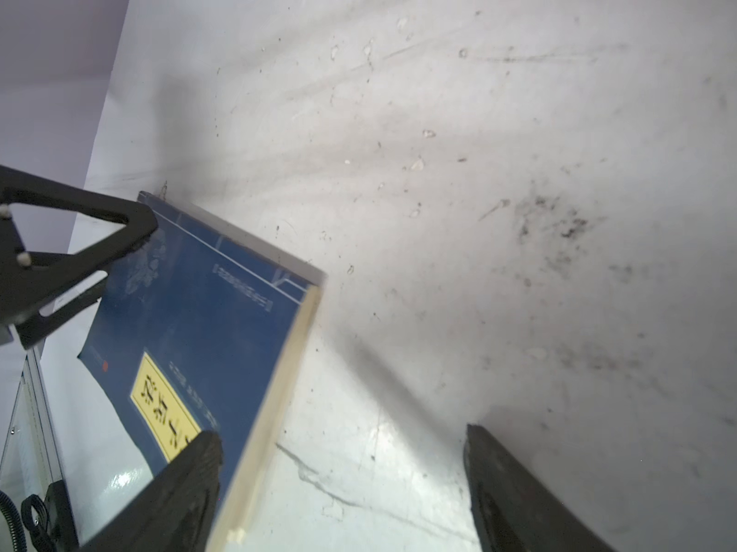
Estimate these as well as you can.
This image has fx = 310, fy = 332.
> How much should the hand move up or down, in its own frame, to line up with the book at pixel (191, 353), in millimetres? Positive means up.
-25
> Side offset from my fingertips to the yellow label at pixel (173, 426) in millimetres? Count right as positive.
-87
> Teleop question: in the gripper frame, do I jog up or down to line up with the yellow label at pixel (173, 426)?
down
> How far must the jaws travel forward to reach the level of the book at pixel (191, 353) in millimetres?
67
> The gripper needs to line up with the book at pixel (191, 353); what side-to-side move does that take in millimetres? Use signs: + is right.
-76
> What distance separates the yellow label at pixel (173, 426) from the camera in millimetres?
166
